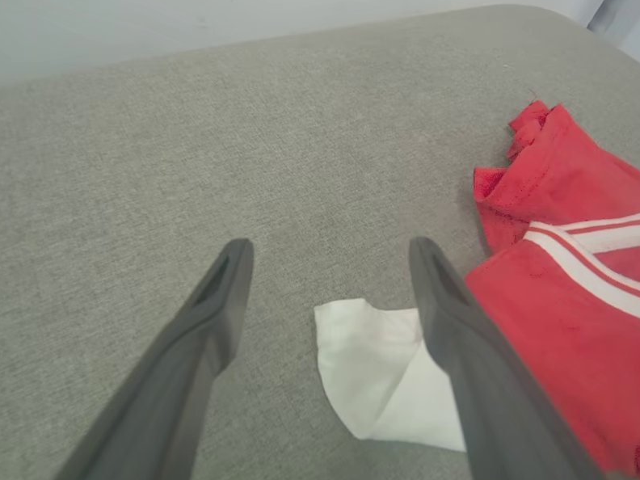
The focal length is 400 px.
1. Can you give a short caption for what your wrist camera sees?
A gripper hovers over a grey fabric surface with some crumpled cloth lying on it.
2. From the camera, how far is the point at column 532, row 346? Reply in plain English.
16.1 centimeters, roughly.
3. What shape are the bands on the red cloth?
Long, narrow stripes
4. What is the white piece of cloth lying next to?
The white piece of cloth is lying next to the red fabric with white stripes.
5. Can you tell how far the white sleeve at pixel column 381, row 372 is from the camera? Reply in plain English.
17.6 centimeters.
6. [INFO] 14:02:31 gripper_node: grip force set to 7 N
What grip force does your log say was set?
The log says the grip force was set to 7 N.
